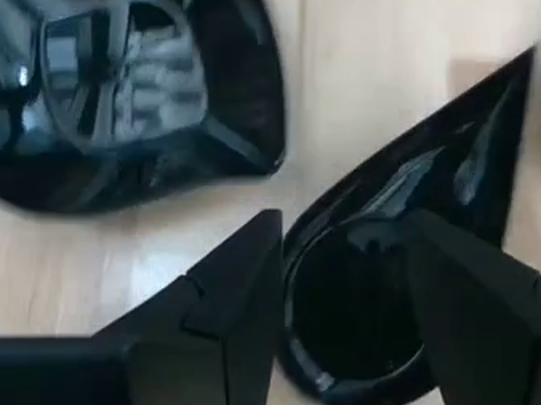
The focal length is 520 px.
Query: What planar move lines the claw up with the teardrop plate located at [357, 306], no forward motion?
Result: 4 mm to the right; 25 mm down
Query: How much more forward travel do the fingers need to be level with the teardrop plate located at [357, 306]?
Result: Approx. 9 mm
